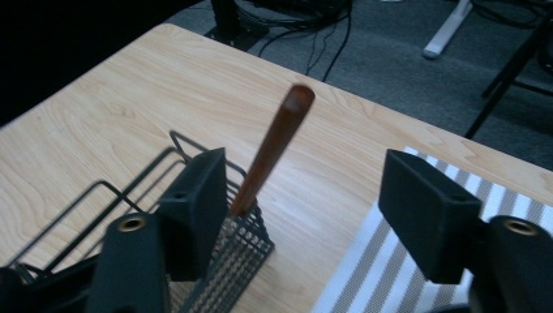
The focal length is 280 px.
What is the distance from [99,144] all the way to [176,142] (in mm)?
258

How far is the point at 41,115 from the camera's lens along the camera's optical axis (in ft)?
1.412

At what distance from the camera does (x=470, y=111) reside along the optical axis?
1138mm

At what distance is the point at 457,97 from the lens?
1.184 m

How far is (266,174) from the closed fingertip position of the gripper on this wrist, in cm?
2.5

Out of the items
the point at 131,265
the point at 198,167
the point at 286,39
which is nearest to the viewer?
the point at 131,265

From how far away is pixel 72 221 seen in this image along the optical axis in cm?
32.2

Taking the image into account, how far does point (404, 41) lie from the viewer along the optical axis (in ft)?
4.677

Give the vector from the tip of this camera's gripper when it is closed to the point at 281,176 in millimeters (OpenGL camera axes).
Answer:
(-3, -17, -218)

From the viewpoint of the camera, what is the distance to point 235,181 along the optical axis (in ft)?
1.087

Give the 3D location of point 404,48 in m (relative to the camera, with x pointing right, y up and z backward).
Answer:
(0.636, 0.529, -1.391)

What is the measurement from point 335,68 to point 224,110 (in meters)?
1.088

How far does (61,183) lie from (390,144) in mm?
411

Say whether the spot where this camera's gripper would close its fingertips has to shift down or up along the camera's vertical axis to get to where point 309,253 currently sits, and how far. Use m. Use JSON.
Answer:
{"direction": "down", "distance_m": 0.089}

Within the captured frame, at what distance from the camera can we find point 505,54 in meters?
1.300

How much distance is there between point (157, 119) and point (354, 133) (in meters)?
0.272

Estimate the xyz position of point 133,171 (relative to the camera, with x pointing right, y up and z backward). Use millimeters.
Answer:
(-178, -19, -354)

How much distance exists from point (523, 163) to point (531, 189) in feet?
0.109

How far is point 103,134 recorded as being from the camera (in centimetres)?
39.5

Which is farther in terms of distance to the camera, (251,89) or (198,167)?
(251,89)

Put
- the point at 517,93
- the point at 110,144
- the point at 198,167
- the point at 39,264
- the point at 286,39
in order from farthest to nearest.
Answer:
the point at 286,39 > the point at 517,93 > the point at 110,144 > the point at 39,264 > the point at 198,167

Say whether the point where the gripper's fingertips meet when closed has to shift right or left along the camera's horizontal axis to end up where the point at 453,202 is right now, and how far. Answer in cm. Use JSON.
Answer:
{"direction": "right", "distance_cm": 3.3}

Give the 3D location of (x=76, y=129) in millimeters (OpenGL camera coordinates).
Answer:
(-287, 38, -405)

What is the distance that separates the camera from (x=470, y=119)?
111.7cm

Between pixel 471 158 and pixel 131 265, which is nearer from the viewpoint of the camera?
pixel 131 265

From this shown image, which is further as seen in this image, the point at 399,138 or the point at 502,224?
the point at 399,138

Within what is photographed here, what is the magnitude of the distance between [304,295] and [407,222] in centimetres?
20.3
